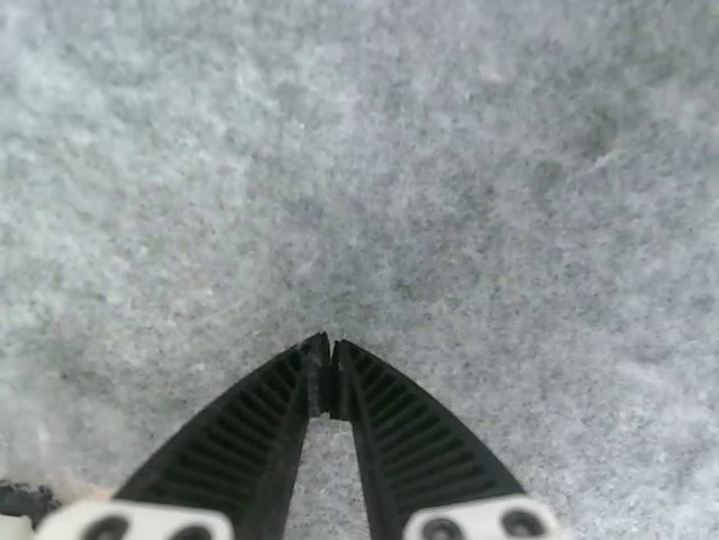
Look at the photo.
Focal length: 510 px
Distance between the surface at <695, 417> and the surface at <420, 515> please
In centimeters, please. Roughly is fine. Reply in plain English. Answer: Straight-line distance, the surface at <695, 417> to the surface at <420, 515>: 11 centimeters.
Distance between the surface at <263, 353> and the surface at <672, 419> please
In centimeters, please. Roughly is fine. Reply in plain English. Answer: Straight-line distance, the surface at <263, 353> to the surface at <672, 419>: 12 centimeters.
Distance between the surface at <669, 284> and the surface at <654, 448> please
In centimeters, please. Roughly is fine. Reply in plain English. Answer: Straight-line distance, the surface at <669, 284> to the surface at <654, 448>: 5 centimeters.
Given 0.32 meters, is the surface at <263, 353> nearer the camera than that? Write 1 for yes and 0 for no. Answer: 1
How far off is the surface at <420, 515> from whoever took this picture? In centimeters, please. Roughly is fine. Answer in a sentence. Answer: The surface at <420, 515> has a depth from the camera of 8 centimeters.
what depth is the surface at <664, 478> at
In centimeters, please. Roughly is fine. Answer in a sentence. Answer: In camera coordinates, the surface at <664, 478> has a depth of 15 centimeters.
